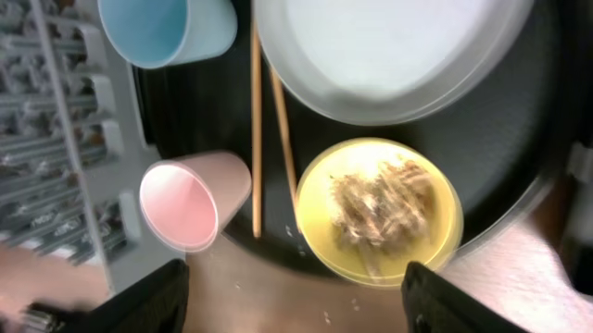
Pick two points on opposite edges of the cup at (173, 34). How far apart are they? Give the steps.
Actual size ≈ 10.0 cm
Endpoints: (107, 34), (235, 34)
Apparent size = 235 − 107 = 128 px
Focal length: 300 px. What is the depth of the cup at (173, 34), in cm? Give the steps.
Distance from the camera = focal length × actual size ÷ apparent size = 300 × 10.0 ÷ 128 = 23.4 cm
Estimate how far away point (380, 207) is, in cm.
25.6
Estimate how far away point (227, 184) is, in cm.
26.0
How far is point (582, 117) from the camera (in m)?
0.200
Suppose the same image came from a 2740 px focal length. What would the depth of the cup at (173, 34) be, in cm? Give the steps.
Distance from the camera = focal length × actual size ÷ apparent size = 2740 × 10.0 ÷ 128 = 214.1 cm
